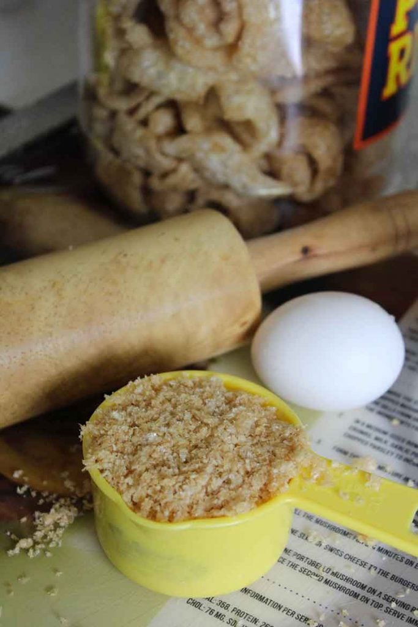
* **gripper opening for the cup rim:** 63 millimeters.
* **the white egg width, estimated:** 46 millimeters.
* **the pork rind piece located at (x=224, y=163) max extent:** 59 millimeters.
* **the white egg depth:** 448 millimeters.
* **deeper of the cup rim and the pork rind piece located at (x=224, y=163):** The pork rind piece.
